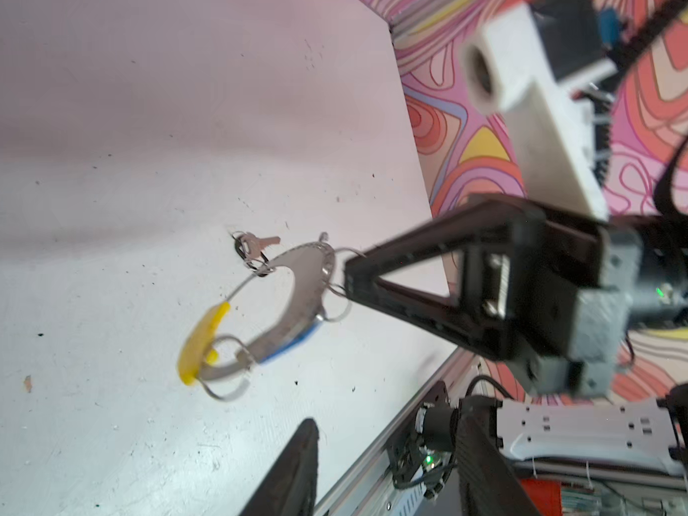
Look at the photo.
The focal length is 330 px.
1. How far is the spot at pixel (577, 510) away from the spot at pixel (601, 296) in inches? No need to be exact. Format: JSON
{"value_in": 34}
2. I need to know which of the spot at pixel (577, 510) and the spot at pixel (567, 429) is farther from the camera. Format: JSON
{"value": "spot at pixel (577, 510)"}
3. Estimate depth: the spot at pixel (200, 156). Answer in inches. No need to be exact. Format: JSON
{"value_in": 14}
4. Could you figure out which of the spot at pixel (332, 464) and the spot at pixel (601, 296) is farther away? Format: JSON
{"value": "spot at pixel (332, 464)"}
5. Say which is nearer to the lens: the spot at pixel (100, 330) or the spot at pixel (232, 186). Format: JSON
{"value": "spot at pixel (100, 330)"}
